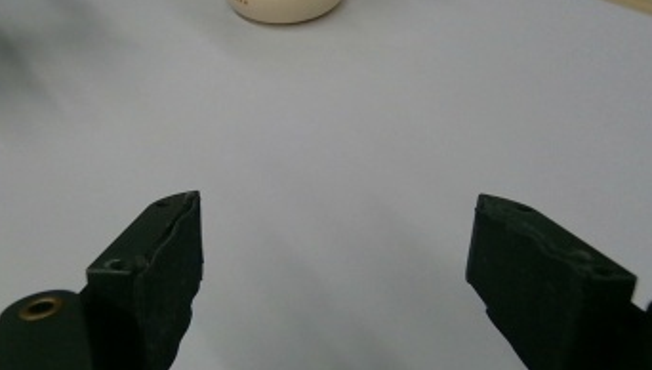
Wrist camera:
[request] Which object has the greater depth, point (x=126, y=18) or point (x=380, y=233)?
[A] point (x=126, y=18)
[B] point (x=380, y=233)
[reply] [A]
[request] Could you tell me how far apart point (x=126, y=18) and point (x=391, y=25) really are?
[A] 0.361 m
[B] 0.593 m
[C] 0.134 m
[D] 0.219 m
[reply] [D]
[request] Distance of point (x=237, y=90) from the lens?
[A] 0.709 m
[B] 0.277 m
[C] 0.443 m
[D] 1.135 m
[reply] [B]
